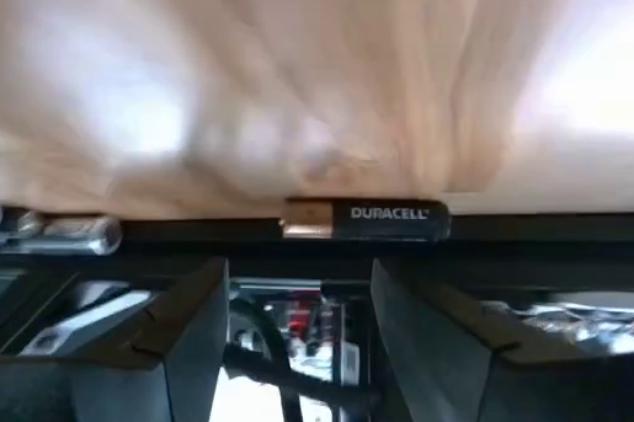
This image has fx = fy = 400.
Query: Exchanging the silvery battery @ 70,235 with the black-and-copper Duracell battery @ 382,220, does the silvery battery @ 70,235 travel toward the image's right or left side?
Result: Right.
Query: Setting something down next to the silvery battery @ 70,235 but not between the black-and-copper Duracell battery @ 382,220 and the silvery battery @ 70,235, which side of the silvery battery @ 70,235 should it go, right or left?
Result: Left.
